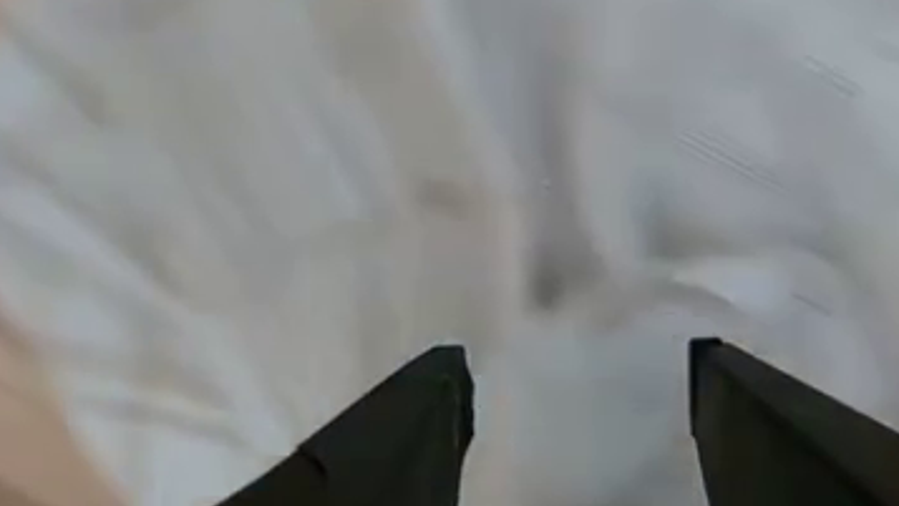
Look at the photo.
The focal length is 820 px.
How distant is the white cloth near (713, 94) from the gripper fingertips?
3.0 inches.
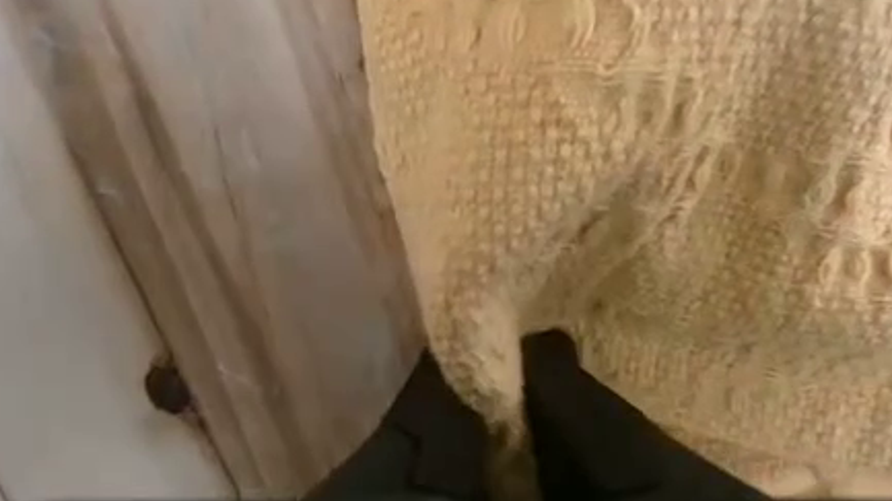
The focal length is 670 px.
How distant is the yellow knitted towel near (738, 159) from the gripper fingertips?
1.9 inches.
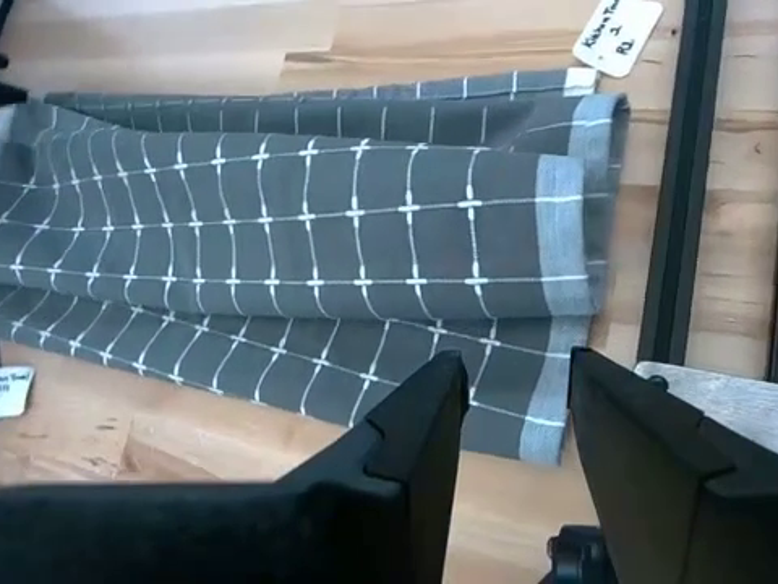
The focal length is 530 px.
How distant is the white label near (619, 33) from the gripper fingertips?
10.3 inches.
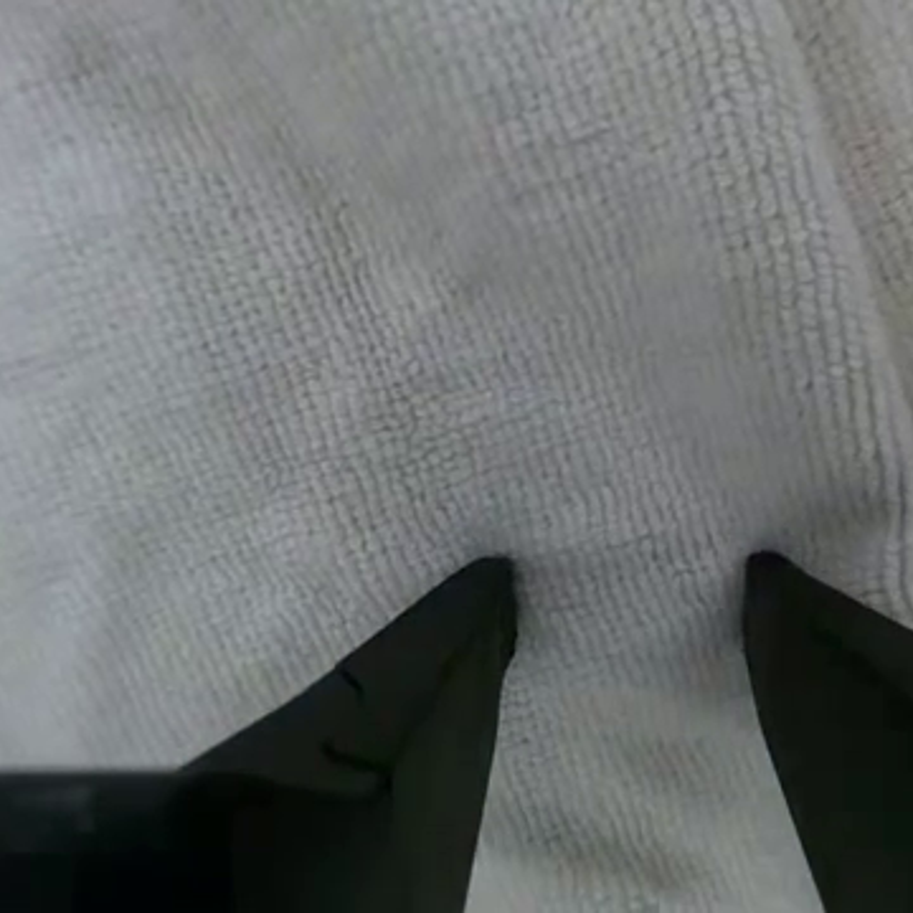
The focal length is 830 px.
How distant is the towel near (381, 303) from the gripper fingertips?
2.0 inches.
